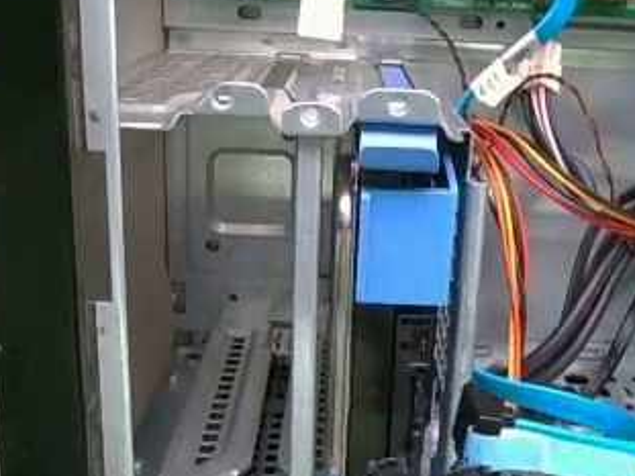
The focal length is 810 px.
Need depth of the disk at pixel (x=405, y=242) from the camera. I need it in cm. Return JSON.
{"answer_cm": 17.8}
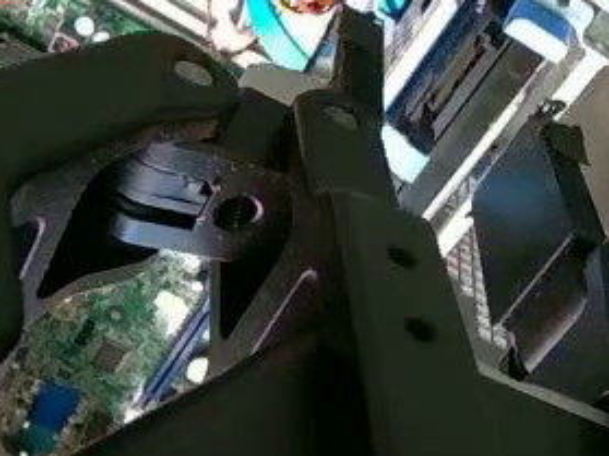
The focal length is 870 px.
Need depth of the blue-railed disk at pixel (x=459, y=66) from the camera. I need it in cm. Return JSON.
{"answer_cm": 22.4}
